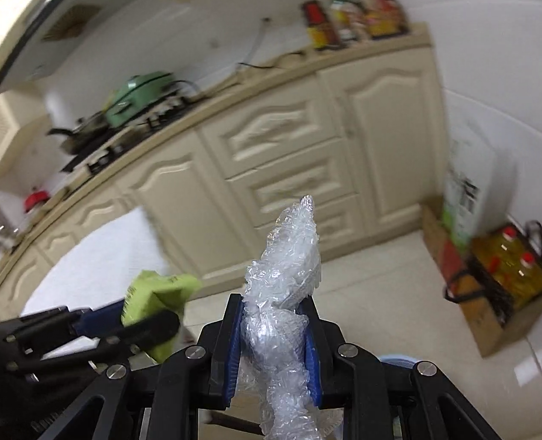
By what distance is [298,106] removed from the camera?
71.3 centimetres

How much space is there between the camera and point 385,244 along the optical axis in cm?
104.1

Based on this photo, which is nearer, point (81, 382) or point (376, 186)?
point (81, 382)

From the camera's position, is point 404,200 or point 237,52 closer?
point 404,200

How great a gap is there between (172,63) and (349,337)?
1.42 meters

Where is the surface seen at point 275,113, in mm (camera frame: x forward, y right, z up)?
(727, 14, 310)

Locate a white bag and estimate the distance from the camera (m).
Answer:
(469, 192), 0.544 m

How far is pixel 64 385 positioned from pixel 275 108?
76.3cm

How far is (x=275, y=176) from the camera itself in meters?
0.85

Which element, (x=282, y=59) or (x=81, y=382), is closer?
(x=81, y=382)

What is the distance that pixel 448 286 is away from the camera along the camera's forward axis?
52.8 centimetres

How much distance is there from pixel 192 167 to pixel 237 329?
31.29 inches

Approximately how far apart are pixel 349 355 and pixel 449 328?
2.795 ft

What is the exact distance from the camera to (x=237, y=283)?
114.3 cm

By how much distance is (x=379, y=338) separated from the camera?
74.5cm

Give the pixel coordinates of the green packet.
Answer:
[157,294]

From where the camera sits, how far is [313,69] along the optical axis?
64.6 cm

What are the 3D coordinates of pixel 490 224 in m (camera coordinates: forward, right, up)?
(0.545, 0.613, -0.004)

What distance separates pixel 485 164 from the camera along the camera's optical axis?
455 millimetres
